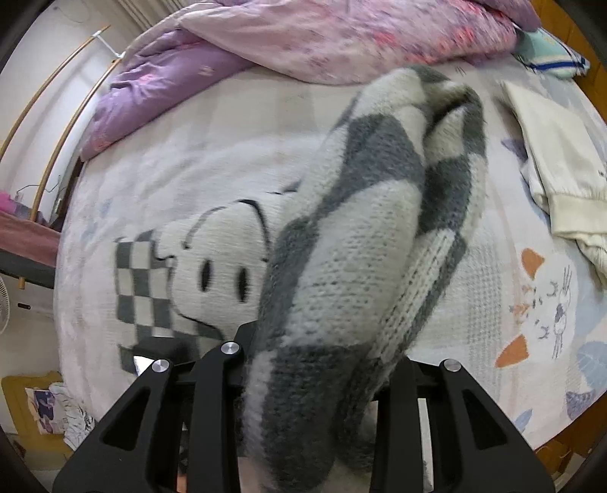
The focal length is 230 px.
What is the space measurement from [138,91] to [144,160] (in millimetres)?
334

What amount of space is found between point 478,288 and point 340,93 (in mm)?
418

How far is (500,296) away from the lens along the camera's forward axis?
238 mm

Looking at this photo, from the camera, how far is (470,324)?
0.24 m

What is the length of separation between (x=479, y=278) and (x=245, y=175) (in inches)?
15.77

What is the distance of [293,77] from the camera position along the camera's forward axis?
0.43 m

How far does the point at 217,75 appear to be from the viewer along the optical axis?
1.570ft

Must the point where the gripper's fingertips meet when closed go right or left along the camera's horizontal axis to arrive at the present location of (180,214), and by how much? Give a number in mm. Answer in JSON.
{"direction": "left", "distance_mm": 233}

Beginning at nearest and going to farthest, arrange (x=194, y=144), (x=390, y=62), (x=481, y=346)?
(x=481, y=346) < (x=390, y=62) < (x=194, y=144)

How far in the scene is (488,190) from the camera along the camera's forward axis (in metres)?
0.27

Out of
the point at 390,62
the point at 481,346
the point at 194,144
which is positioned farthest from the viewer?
the point at 194,144

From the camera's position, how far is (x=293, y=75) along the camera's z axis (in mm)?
423

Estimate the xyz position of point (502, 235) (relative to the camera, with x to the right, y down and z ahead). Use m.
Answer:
(0.293, -0.018, 0.253)

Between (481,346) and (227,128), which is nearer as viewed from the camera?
(481,346)

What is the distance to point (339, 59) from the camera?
35.7cm

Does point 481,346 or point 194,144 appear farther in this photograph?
point 194,144

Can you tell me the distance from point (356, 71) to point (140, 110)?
2.142 ft

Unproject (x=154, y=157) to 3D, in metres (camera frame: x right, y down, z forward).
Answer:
(-0.393, -0.240, 0.493)

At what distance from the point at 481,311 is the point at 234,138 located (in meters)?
0.52

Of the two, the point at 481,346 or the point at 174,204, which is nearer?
the point at 481,346

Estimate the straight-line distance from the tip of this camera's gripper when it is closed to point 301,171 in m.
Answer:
0.27

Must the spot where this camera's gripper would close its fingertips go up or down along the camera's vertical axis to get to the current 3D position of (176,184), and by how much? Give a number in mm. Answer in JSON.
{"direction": "up", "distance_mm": 170}

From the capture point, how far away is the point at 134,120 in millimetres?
541

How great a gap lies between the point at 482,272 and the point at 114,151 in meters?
1.08

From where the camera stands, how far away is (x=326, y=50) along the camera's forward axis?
360 millimetres

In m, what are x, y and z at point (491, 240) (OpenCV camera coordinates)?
(0.270, -0.011, 0.258)

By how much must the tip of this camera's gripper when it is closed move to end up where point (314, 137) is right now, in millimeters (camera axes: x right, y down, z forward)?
(18, -222, 235)
